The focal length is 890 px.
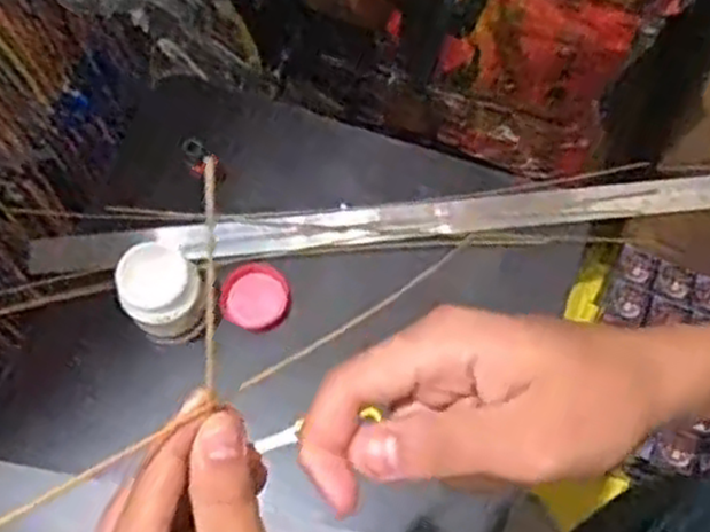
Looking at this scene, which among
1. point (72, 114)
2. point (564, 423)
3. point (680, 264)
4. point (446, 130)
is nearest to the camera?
point (564, 423)

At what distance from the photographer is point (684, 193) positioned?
74.8cm

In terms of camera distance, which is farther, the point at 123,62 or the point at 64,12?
the point at 123,62

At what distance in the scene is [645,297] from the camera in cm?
131.7

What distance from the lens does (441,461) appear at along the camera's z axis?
1.005 feet

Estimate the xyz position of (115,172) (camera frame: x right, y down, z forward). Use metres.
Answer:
(-0.241, -0.094, 0.902)

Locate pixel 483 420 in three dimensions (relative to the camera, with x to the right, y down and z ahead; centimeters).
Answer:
(4.4, 5.3, 30.6)

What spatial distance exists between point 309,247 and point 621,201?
260 millimetres

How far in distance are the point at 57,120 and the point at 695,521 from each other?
655 millimetres

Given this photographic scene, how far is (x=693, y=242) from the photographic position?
1.263 metres

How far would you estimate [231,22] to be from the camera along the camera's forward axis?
1171 millimetres

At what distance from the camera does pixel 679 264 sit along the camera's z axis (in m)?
1.330

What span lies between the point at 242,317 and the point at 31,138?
0.888ft

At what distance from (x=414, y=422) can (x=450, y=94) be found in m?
0.714

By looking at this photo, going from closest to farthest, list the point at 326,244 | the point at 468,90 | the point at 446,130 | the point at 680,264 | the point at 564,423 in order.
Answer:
the point at 564,423, the point at 326,244, the point at 468,90, the point at 446,130, the point at 680,264

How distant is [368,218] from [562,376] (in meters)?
0.446

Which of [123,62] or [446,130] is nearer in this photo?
[123,62]

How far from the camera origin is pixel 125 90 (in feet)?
2.898

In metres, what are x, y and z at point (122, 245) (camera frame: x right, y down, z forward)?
(-0.191, -0.016, 0.735)

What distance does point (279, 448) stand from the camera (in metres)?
0.667

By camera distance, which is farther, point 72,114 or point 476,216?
point 72,114

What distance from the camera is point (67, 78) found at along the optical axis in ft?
2.703

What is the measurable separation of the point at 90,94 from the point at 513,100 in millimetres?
434
